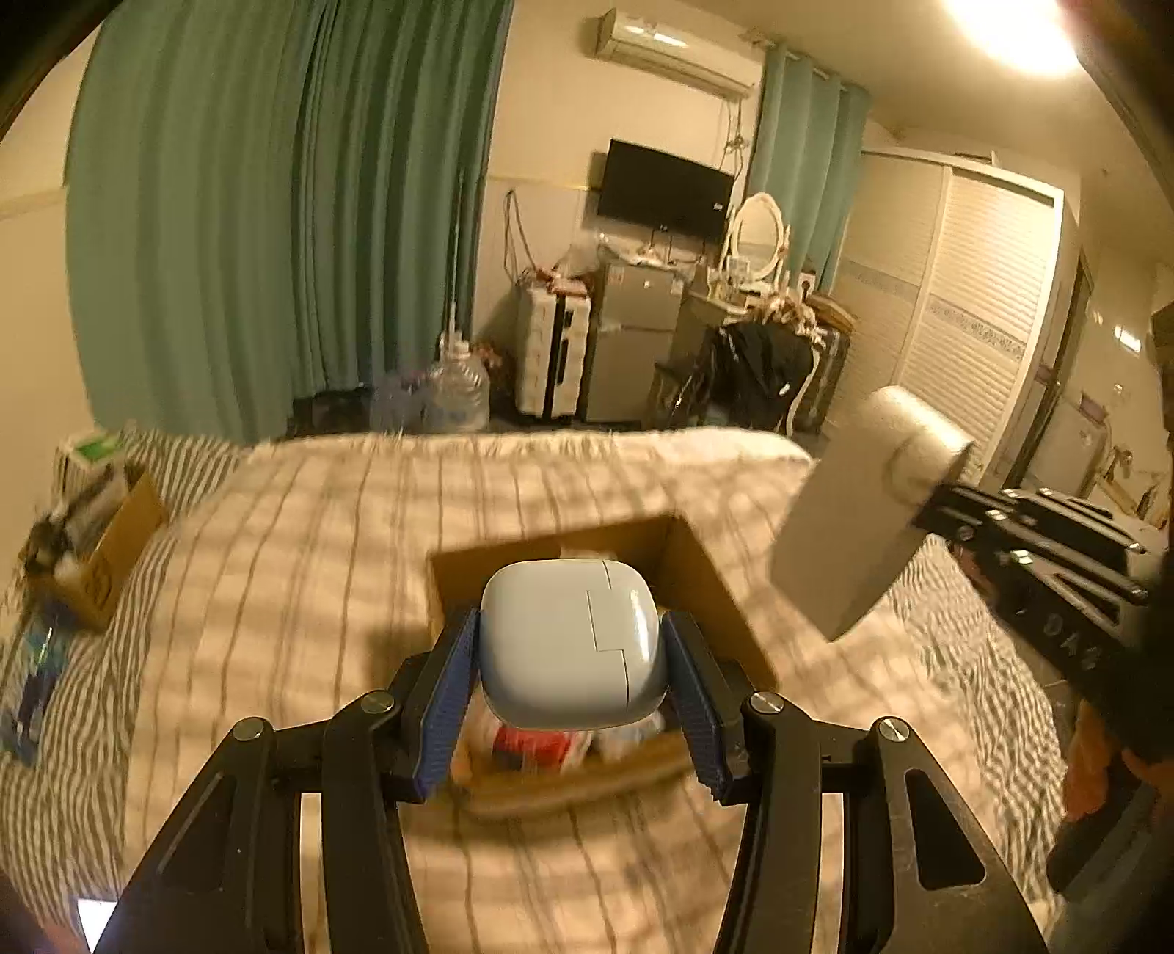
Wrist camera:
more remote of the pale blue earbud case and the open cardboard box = The open cardboard box
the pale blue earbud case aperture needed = 4.6 centimetres
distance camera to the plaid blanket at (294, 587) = 33.1 centimetres
